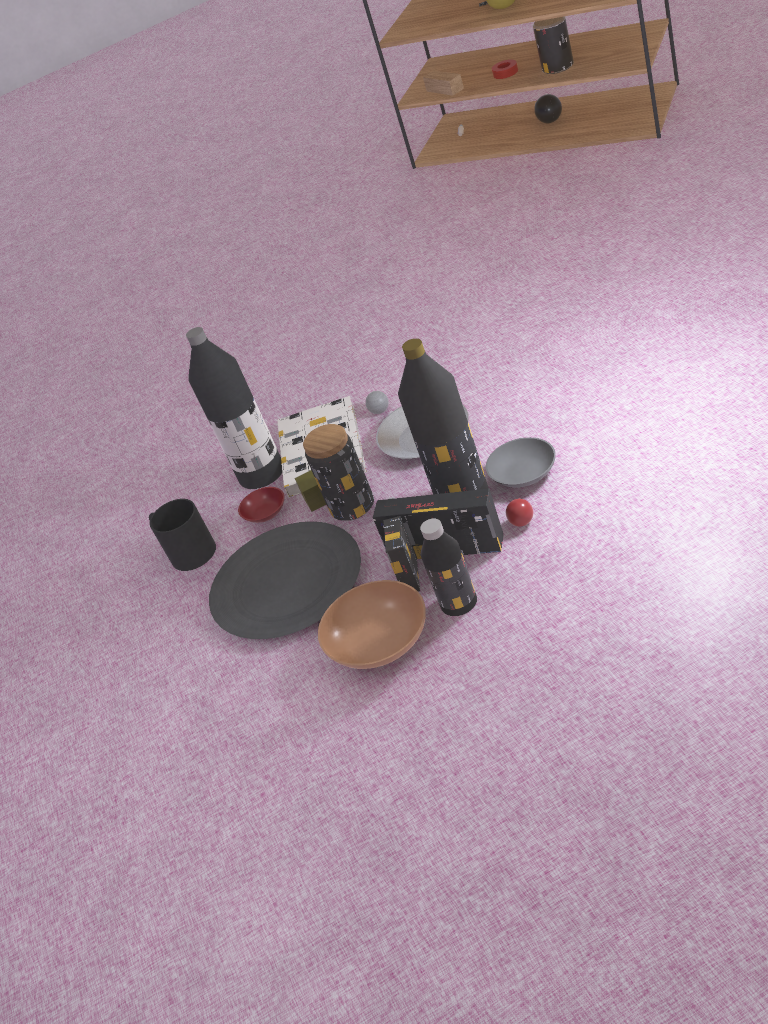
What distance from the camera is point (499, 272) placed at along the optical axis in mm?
2355

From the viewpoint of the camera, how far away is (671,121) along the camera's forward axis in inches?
103.28

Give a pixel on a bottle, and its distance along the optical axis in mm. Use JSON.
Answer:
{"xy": [447, 570], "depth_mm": 1614}

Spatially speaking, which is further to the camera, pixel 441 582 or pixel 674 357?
pixel 674 357

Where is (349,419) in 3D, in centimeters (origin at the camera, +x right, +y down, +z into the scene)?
(-6.3, -16.8, 208.2)

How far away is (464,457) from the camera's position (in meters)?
1.758

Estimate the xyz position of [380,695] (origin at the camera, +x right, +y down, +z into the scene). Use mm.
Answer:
(-5, 257, 1606)

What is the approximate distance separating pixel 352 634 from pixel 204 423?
28.72 inches

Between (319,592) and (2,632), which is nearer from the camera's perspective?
(319,592)

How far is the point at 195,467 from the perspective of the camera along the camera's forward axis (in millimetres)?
2157

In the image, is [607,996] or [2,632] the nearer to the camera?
[607,996]

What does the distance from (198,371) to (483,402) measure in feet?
1.662

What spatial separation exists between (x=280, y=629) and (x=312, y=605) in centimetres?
6.4

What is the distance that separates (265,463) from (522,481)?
46.9 centimetres

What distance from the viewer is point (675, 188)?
2.396 meters

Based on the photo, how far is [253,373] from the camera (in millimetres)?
2346

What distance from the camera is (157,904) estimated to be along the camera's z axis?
4.781 feet

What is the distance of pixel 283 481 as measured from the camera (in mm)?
2003
